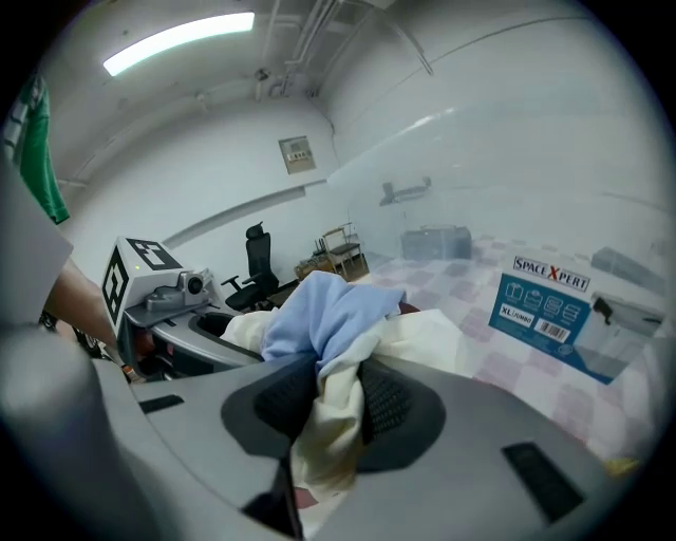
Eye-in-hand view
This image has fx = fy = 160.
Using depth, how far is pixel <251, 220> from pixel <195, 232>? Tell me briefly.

It comes to 0.82 m.

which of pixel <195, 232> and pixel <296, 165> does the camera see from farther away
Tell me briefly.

The more distant is pixel <296, 165>.

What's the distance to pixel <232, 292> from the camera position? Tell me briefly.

About 2.17 m.

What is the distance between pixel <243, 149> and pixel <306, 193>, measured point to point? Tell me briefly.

Best guess: 1.12 m.

